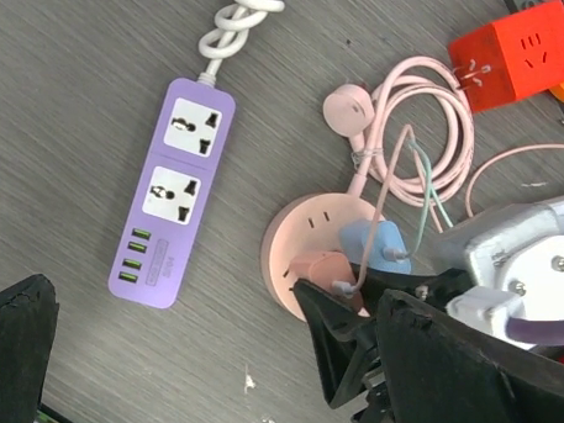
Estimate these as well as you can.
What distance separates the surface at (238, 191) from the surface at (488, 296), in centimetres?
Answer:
25.4
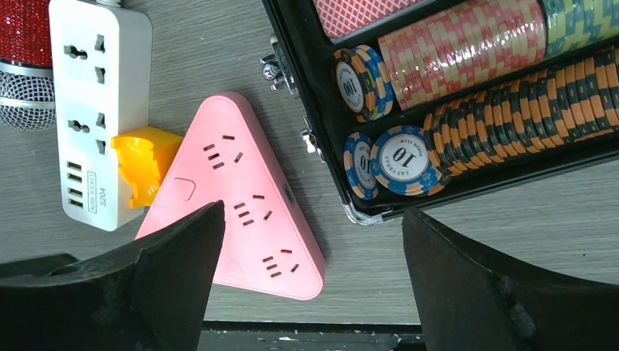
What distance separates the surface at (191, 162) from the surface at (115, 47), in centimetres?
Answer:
8.4
